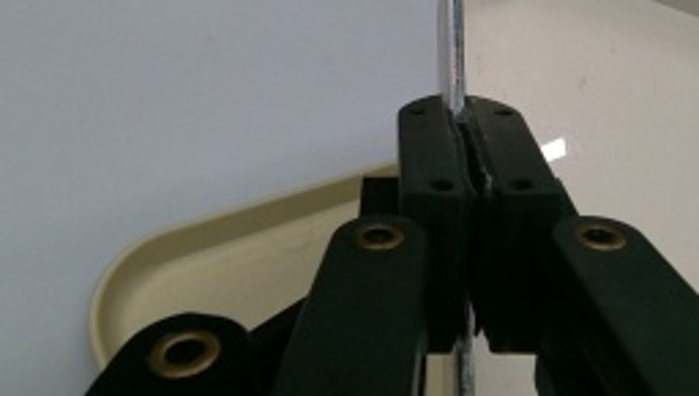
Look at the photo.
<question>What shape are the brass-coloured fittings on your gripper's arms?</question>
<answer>They are round rings with a hole in the middle.</answer>
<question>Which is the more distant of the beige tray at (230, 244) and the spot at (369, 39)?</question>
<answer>the spot at (369, 39)</answer>
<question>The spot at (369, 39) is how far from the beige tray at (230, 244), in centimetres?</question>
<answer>approx. 16.6 centimetres</answer>
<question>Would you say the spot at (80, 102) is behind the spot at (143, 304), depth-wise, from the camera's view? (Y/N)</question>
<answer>Y</answer>
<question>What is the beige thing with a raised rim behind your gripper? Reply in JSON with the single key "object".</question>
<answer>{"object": "tray"}</answer>
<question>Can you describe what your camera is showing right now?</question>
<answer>My dark gripper fingers are closed around a thin, shiny, silvery object. Behind them is a beige tray with a raised rim, and pale surfaces fill the rest of the view.</answer>
